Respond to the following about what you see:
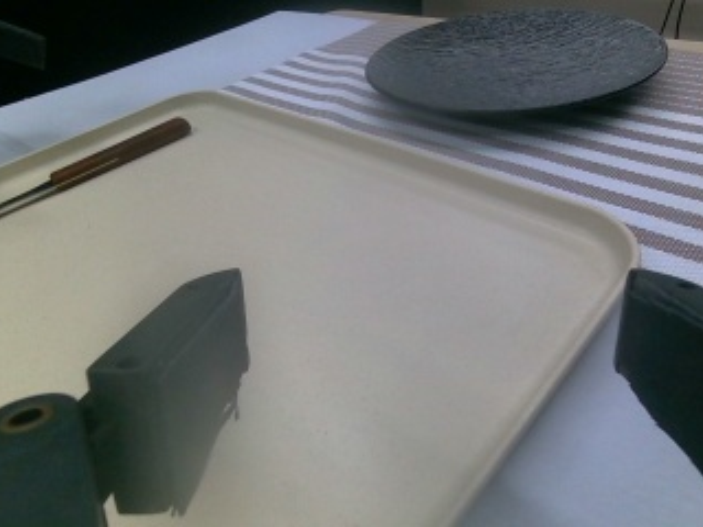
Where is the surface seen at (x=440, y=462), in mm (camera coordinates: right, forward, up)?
(26, 136, -57)

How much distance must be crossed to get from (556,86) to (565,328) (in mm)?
213

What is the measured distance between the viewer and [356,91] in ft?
1.252

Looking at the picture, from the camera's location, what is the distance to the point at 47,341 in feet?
0.697

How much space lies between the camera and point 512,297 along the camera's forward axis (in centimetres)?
18.1

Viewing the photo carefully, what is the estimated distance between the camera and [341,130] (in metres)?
0.302

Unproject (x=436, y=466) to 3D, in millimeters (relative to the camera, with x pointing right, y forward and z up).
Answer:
(24, 135, -58)

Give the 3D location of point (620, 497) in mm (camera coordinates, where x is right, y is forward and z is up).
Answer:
(72, 122, -63)

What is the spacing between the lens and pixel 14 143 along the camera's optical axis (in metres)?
0.419

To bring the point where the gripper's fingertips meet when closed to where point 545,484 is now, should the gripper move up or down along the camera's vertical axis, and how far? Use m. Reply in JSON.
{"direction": "down", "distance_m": 0.055}

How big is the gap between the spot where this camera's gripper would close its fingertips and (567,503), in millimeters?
73

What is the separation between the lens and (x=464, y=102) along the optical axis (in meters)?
0.312

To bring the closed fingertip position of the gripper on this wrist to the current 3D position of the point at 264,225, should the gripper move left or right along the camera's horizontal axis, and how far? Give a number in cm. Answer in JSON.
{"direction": "left", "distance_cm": 6.2}

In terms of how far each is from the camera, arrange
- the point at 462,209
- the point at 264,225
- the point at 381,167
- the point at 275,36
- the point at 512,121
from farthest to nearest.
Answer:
the point at 275,36, the point at 512,121, the point at 381,167, the point at 264,225, the point at 462,209

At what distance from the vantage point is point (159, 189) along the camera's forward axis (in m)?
0.304

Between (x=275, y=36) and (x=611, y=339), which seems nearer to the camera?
(x=611, y=339)

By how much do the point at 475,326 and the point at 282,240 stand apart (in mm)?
109

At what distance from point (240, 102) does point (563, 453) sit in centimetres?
33.5

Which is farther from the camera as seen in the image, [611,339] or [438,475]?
[611,339]

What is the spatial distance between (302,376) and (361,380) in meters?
0.022

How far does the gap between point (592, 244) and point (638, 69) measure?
0.167 meters

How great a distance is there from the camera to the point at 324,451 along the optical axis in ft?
0.481

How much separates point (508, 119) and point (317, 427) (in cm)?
23.6

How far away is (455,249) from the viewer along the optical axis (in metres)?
0.210

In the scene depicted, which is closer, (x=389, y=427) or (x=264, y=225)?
(x=389, y=427)

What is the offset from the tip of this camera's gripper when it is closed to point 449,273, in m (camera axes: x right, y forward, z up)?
(0.024, 0.087, 0.002)

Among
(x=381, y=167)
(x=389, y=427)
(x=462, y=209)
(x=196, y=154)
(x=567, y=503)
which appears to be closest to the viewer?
(x=567, y=503)
